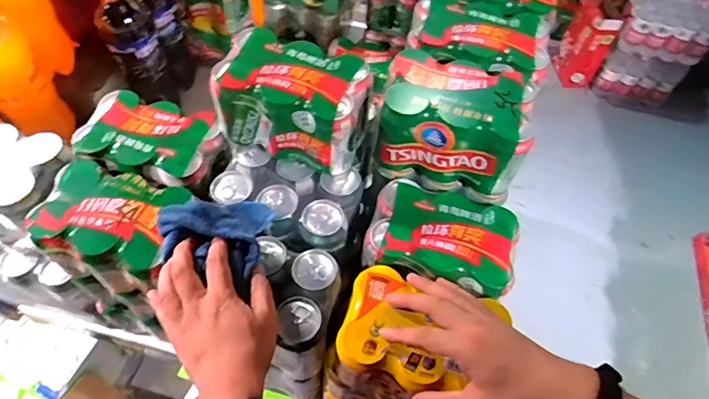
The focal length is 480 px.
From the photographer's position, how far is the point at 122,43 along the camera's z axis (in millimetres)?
950

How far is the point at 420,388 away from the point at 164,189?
409 millimetres

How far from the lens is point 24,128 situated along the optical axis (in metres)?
0.940

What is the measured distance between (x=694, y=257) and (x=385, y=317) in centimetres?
220.1

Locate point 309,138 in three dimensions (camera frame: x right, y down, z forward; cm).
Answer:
(-5.8, -7.9, 61.7)

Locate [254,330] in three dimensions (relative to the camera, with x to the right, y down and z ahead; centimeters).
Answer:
(-10.5, 13.8, 50.8)

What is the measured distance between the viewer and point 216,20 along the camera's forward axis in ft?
3.773

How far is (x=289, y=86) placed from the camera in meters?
0.598

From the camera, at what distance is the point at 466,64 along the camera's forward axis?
64.7cm

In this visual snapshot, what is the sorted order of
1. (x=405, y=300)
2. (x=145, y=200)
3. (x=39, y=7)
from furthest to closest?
(x=39, y=7) > (x=145, y=200) > (x=405, y=300)

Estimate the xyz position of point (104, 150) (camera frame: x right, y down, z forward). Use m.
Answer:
(-0.350, -0.069, 0.672)

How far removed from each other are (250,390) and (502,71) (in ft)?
1.661

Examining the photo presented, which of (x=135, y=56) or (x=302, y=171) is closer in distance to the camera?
(x=302, y=171)

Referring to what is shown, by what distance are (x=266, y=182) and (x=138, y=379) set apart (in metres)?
1.271

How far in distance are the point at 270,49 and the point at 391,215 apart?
27.4cm

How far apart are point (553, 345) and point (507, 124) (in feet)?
7.042

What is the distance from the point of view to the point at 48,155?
666 mm

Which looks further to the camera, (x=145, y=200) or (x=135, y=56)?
(x=135, y=56)

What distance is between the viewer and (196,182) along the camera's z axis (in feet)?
2.166

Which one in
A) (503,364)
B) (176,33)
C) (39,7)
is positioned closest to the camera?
(503,364)

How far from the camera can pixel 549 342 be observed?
7.872 ft

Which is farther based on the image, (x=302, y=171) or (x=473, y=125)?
(x=302, y=171)

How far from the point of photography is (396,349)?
0.538m
